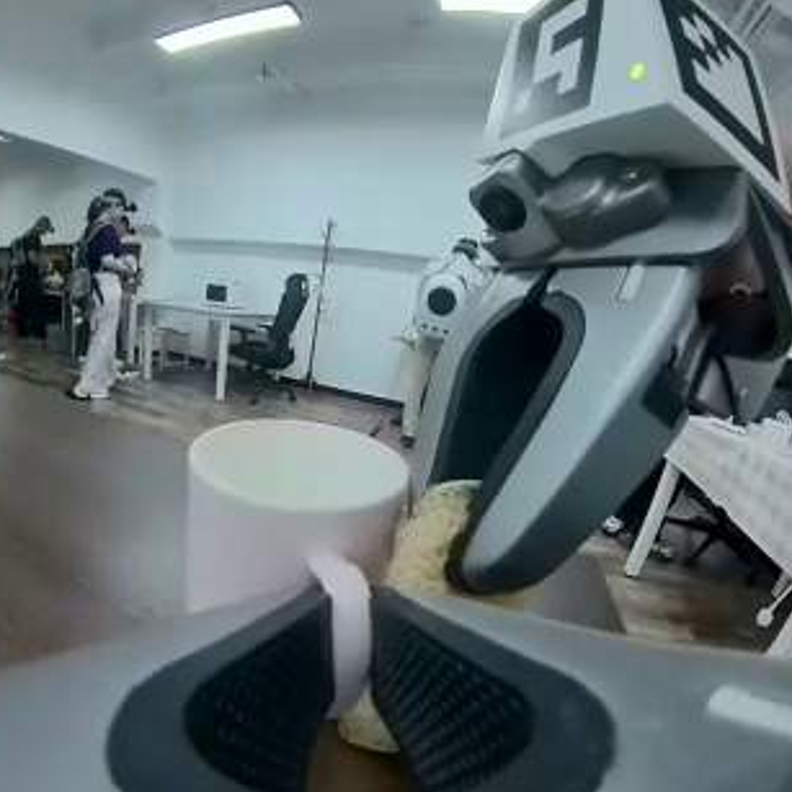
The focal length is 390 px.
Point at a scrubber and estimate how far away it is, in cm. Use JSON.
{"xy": [434, 537], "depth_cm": 9.7}
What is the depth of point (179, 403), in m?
2.883
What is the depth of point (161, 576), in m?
0.187
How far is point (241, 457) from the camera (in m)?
0.118
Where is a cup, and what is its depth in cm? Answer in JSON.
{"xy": [290, 517], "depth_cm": 10.1}
